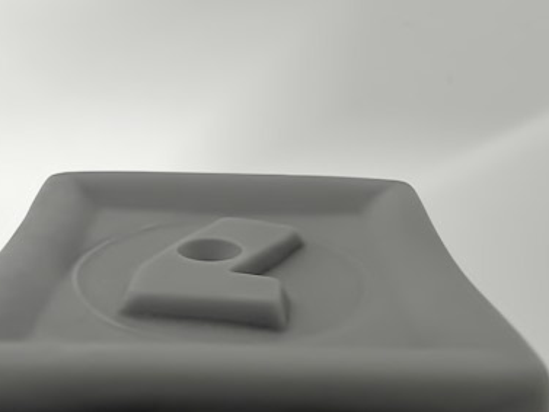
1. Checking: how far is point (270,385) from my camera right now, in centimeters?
7.1 cm
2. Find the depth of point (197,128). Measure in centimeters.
20.9 cm
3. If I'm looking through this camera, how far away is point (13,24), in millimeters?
197 mm
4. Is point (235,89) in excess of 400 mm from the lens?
nope
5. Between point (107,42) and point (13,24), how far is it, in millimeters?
26 mm
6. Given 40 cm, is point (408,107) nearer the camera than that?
yep
